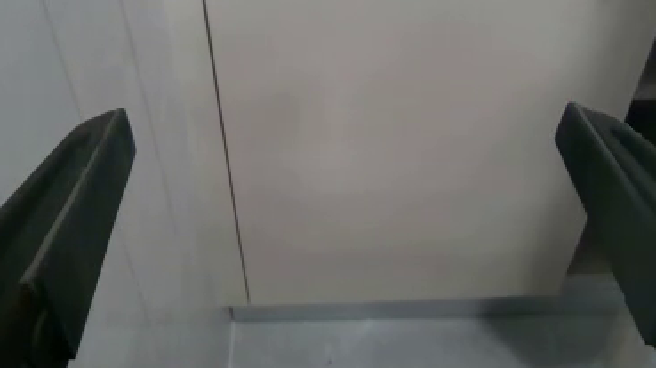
The distance from the camera to point x=447, y=258 minus the distance to point x=383, y=141 comes out to 0.131m.
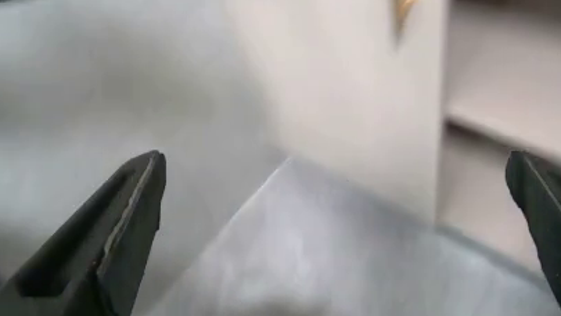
The distance from the camera to point x=298, y=201 minus the distance to point x=450, y=286 comes out to 0.223m.
